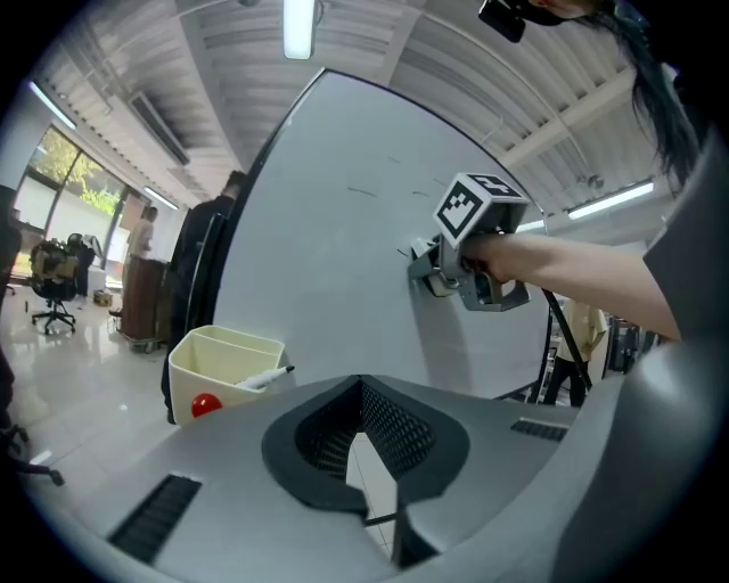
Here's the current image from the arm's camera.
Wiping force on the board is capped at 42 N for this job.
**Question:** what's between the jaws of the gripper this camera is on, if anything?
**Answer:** Nothing, it looks empty.

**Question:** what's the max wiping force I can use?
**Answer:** 42 N

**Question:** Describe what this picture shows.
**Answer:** A fisheye wrist view of a whiteboard with a few dark marks, where a person's hand works a second gripper with printed marker tags against the board, with a cream holder at left and people in the room behind.

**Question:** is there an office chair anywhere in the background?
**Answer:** Yes, on the left.

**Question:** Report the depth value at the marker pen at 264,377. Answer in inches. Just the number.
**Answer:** 5.6

